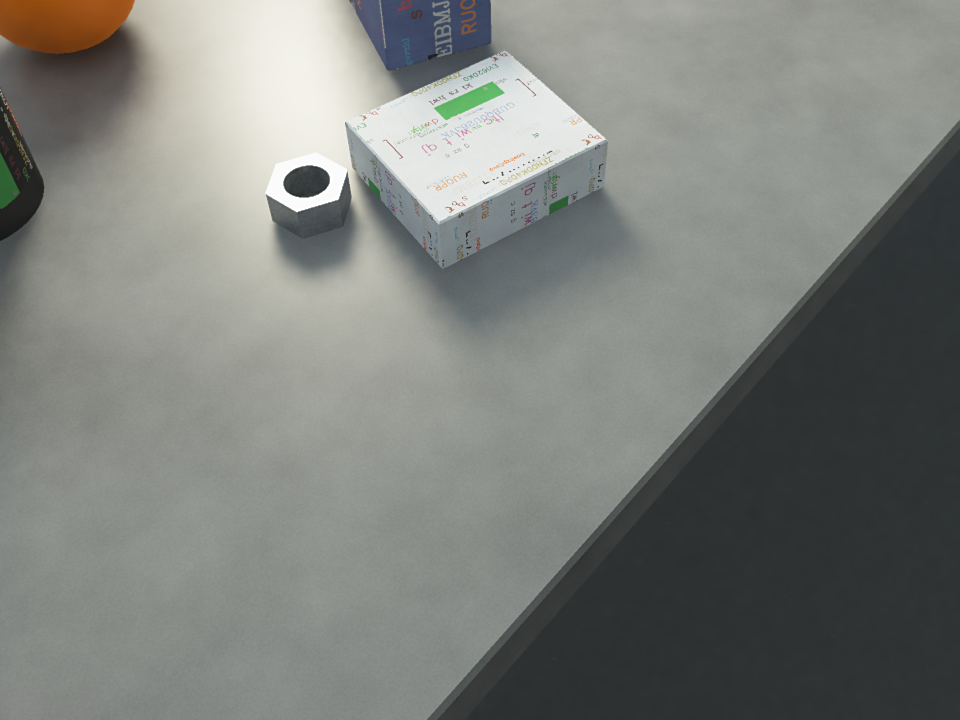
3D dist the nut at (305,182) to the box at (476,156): 8.0 cm
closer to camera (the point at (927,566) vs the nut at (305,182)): the nut at (305,182)
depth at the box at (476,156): 46.4 cm
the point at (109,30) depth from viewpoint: 54.4 cm
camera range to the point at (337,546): 38.5 cm
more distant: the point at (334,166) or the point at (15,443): the point at (334,166)
